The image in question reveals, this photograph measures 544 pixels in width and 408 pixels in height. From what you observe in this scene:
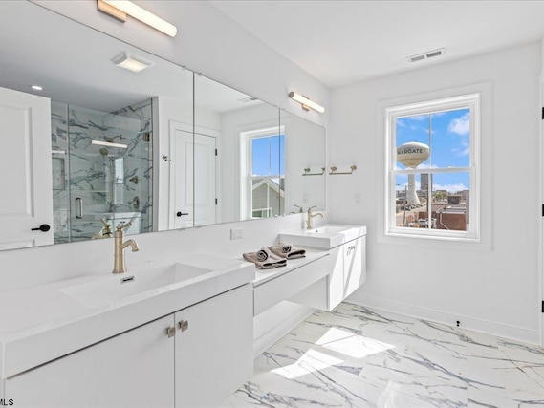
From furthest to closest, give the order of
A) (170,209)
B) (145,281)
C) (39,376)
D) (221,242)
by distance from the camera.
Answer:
(221,242)
(170,209)
(145,281)
(39,376)

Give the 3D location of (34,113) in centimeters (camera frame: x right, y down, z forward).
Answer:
(-98, -37, 126)

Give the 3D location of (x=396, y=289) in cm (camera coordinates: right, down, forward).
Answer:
(133, 92, 321)

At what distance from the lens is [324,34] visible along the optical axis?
2415 millimetres

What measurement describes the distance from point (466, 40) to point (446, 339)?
8.39 ft

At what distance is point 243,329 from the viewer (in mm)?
1575

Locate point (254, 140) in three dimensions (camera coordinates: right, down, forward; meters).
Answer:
(-0.14, -0.52, 2.48)

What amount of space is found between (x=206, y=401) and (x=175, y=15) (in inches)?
81.8

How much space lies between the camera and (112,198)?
1519 mm

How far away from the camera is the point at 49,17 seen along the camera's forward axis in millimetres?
1293

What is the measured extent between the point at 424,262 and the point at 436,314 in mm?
522

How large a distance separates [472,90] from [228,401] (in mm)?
3239

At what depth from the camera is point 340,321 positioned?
3.01 metres

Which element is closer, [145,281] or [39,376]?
[39,376]

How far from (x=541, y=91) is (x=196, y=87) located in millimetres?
2715

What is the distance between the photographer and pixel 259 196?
252 centimetres

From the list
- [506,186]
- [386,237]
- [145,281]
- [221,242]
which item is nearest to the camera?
[145,281]

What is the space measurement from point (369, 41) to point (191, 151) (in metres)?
1.77

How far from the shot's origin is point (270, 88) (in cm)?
260

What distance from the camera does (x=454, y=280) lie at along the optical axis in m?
2.91

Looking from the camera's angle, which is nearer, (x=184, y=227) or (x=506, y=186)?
(x=184, y=227)

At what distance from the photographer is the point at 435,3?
6.64ft

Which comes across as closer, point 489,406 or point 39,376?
point 39,376
